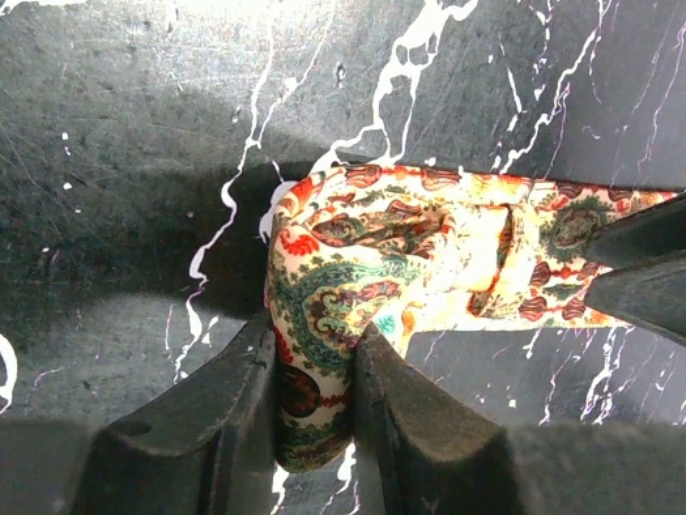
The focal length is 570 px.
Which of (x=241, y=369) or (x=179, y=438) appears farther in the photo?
(x=241, y=369)

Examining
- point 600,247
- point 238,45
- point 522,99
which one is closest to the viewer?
point 238,45

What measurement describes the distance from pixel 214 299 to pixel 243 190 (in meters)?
0.035

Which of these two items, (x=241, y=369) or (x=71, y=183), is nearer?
(x=241, y=369)

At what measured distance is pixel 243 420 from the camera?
0.278 feet

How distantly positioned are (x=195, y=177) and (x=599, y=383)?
0.902 feet

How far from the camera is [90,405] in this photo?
0.165 meters

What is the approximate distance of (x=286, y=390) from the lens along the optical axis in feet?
0.411

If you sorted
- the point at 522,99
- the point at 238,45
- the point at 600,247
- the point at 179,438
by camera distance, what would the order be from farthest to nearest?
the point at 600,247 → the point at 522,99 → the point at 238,45 → the point at 179,438

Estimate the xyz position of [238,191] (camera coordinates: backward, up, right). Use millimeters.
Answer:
(-162, 19, -30)

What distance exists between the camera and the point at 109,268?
0.494ft

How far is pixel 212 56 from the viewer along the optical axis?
0.143 m

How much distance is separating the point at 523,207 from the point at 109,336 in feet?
0.504

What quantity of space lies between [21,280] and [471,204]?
142 millimetres

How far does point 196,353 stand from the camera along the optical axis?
6.97 inches

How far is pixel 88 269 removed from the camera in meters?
0.148

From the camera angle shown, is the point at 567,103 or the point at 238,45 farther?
the point at 567,103

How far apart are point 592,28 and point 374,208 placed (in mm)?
121

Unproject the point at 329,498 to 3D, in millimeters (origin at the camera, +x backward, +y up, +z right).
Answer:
(-242, -103, -6)

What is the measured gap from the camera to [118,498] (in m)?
0.044

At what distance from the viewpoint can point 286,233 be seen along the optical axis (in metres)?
0.125

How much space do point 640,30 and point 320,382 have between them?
198 millimetres

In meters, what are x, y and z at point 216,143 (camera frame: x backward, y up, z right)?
(-0.153, 0.031, -0.035)
